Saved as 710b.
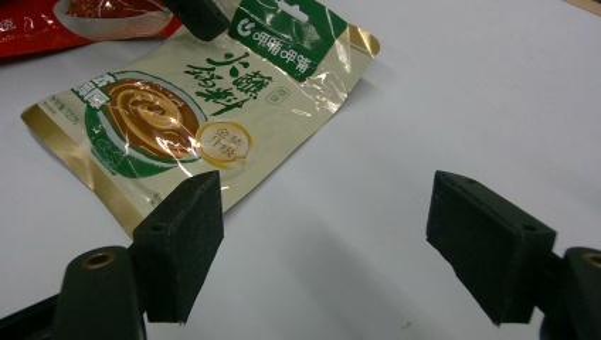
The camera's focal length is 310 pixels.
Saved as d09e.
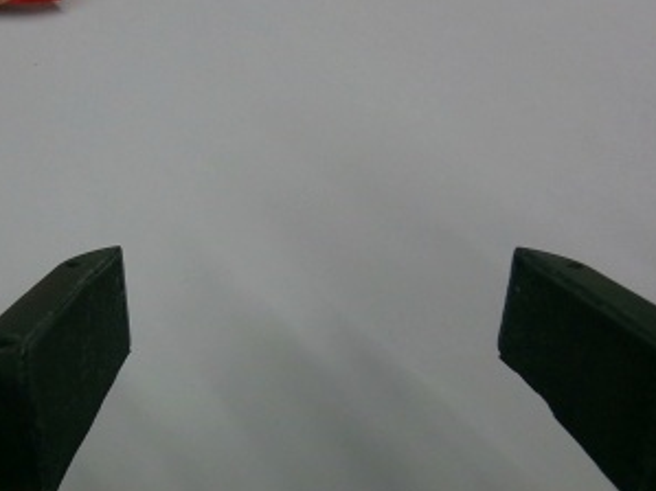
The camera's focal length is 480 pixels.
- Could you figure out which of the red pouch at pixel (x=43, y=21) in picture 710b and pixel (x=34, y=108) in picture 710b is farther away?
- The red pouch at pixel (x=43, y=21) in picture 710b.
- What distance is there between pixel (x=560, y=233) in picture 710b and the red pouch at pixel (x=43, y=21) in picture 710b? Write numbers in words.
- Thirty-three centimetres.
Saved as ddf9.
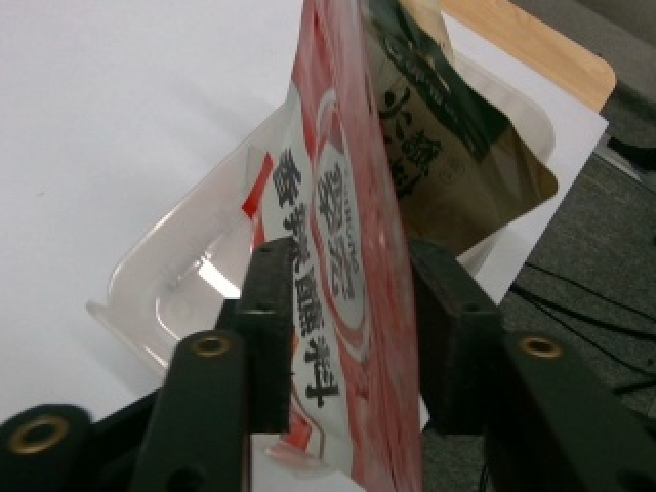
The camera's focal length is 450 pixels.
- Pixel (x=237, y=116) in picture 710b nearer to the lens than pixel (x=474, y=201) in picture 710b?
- No.
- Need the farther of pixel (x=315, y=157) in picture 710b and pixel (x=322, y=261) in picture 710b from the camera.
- Pixel (x=315, y=157) in picture 710b.
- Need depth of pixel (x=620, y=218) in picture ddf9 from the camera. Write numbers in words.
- One hundred thirteen centimetres.
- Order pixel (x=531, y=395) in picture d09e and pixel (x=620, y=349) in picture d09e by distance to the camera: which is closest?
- Pixel (x=620, y=349) in picture d09e.
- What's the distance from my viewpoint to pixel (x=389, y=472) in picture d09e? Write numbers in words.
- Twelve centimetres.
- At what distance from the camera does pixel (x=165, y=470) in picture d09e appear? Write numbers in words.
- Eleven centimetres.
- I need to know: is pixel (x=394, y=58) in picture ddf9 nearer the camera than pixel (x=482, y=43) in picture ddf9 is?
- Yes.
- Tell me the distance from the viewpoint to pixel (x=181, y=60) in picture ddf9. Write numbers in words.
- Thirty-four centimetres.
